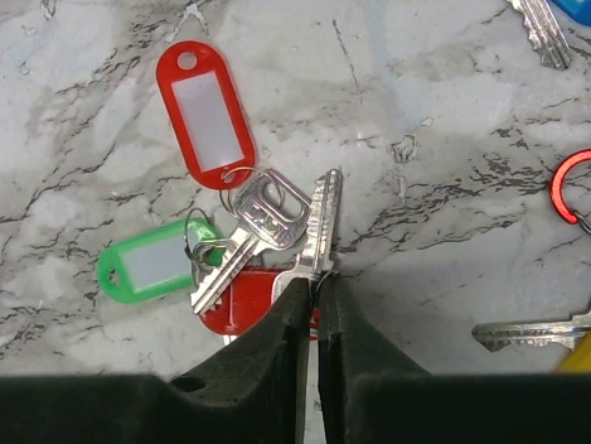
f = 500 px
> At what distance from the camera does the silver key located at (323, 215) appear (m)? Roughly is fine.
roughly 0.16 metres
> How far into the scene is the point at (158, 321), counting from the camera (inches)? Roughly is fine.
roughly 7 inches
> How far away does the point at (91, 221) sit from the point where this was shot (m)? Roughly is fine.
roughly 0.19 metres
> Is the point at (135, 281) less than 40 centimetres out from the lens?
yes
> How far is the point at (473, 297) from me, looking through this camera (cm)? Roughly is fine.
roughly 15 centimetres
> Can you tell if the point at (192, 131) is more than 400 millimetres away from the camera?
no
